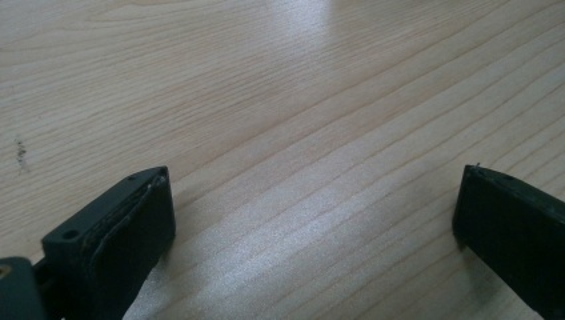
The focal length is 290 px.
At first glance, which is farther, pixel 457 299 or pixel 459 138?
pixel 459 138

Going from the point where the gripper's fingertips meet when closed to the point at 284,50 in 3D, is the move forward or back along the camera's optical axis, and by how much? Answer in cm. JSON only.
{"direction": "forward", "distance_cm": 2.5}

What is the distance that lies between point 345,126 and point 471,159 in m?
0.05

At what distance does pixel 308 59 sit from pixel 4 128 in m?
0.13

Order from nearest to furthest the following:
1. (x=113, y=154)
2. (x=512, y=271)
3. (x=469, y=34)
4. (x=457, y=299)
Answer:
(x=512, y=271) < (x=457, y=299) < (x=113, y=154) < (x=469, y=34)

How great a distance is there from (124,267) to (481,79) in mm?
158

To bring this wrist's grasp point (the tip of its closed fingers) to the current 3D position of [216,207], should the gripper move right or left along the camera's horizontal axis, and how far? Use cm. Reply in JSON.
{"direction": "left", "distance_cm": 3.4}

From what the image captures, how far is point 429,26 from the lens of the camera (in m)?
0.15

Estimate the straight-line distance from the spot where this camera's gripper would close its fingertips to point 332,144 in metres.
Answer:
0.02

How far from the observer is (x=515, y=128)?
12.2 centimetres

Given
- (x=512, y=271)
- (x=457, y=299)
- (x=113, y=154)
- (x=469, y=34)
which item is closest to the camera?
(x=512, y=271)

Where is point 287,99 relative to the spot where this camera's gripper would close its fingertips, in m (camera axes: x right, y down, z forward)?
(-0.008, -0.034, 0.014)

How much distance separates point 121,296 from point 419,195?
0.10 meters

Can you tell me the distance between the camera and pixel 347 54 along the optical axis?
13.9 cm

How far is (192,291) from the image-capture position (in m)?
0.10

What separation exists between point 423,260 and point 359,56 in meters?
0.09

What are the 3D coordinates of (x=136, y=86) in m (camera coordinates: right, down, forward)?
(-0.065, -0.033, 0.129)

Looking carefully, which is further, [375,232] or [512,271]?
[375,232]

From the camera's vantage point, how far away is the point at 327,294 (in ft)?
0.31

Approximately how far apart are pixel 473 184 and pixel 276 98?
3.18 inches

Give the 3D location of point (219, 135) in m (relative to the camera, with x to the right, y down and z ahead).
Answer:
(-0.026, -0.010, 0.119)

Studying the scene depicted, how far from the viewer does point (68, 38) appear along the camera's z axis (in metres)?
0.14

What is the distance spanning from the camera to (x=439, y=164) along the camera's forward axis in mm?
115

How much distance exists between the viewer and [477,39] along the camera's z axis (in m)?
0.14

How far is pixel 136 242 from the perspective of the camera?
70 mm

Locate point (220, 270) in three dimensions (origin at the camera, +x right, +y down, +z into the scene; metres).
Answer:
(-0.021, 0.037, 0.098)

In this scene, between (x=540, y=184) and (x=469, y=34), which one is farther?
(x=469, y=34)
